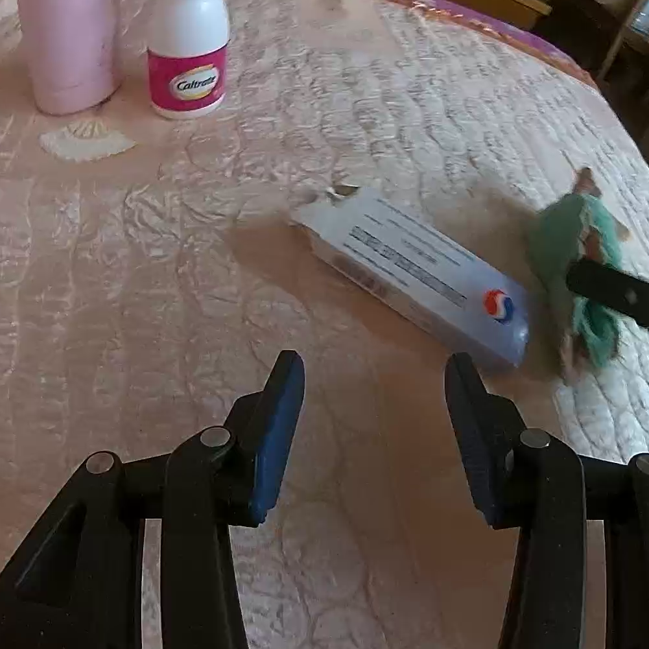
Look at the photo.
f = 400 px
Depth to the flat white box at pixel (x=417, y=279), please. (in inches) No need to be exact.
Somewhere near 7in.

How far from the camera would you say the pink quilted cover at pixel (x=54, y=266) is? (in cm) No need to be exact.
14cm, roughly.

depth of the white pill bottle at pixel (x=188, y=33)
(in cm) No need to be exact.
Somewhere near 17cm.

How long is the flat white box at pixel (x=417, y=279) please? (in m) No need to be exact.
I'd put the flat white box at pixel (x=417, y=279) at 0.12m.

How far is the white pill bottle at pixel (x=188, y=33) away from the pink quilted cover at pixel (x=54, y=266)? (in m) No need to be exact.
Just about 0.14m.

